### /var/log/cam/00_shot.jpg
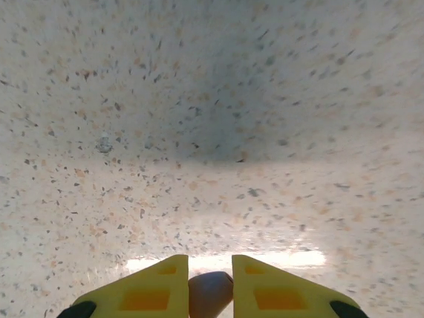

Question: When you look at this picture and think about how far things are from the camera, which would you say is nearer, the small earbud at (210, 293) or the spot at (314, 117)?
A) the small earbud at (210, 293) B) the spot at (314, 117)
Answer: A) the small earbud at (210, 293)

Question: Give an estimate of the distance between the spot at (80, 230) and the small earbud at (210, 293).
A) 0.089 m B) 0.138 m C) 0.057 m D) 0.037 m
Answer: A) 0.089 m

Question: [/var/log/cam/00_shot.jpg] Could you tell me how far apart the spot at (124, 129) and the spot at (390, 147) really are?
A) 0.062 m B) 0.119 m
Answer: B) 0.119 m

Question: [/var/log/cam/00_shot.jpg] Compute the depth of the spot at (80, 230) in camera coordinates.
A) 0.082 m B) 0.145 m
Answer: B) 0.145 m

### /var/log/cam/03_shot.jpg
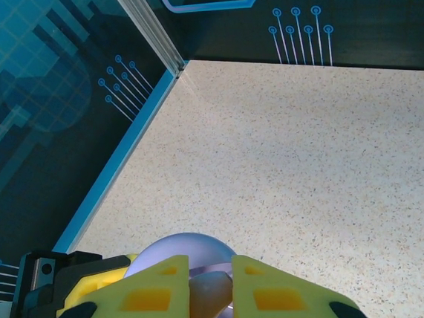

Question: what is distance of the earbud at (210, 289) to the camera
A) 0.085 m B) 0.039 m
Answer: A) 0.085 m

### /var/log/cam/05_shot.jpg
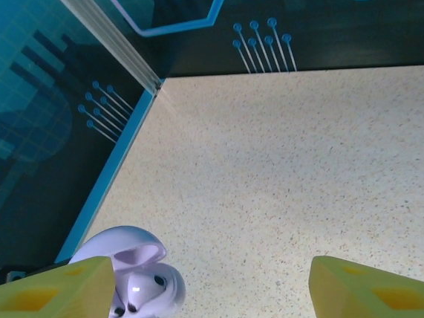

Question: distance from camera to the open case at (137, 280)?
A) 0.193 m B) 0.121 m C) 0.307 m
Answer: B) 0.121 m

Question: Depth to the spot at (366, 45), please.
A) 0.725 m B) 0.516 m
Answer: B) 0.516 m

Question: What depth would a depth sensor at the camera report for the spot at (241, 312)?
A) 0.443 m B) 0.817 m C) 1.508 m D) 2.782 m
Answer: A) 0.443 m

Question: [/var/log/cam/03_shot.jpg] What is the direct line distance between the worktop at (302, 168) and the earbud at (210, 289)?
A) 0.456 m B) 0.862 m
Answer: A) 0.456 m

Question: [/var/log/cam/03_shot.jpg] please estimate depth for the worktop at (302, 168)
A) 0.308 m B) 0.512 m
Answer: B) 0.512 m

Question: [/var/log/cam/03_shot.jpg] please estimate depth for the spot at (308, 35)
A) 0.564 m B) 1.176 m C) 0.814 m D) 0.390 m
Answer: A) 0.564 m

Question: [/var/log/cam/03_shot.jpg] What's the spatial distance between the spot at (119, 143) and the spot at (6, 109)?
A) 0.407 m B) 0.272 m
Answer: B) 0.272 m

